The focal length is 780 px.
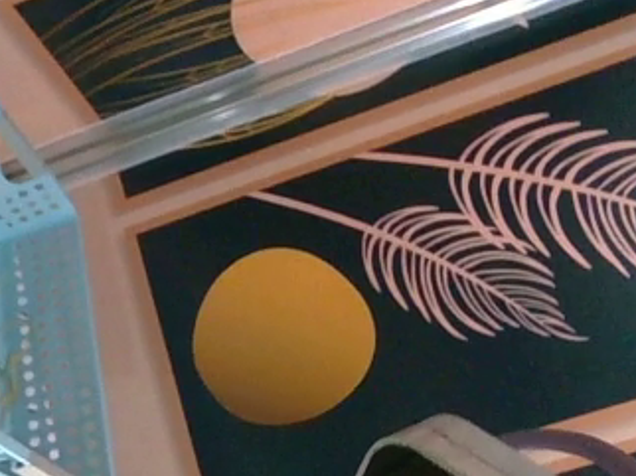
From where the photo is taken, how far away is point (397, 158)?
81.9 cm

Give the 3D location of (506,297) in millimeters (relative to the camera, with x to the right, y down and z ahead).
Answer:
(174, 57, 767)

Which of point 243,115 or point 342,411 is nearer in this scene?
point 342,411

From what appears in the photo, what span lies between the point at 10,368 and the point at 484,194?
1.562ft

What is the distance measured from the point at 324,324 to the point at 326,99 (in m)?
0.241

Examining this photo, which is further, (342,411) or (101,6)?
(342,411)

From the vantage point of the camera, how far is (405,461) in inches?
5.17

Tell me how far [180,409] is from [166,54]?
1.144ft

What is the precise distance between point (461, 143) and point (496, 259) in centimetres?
12.4

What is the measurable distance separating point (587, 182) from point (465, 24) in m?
0.198

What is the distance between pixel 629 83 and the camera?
0.817 m

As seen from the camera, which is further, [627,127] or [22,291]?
[627,127]

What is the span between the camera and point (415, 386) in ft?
2.463

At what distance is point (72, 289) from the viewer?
659 mm

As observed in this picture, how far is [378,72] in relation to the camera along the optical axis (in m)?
0.839

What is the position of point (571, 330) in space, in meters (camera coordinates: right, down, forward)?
(0.229, 0.086, 0.753)

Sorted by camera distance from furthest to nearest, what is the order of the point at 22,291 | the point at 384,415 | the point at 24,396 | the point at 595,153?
the point at 595,153 > the point at 384,415 > the point at 22,291 > the point at 24,396

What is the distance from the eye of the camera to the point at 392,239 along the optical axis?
0.795m

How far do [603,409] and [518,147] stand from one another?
10.26 inches

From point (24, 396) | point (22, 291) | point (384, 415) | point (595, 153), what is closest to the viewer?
point (24, 396)

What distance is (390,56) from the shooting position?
835mm

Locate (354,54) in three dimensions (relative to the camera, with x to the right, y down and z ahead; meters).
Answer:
(0.035, -0.187, 0.831)

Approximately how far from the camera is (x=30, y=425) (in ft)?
1.939
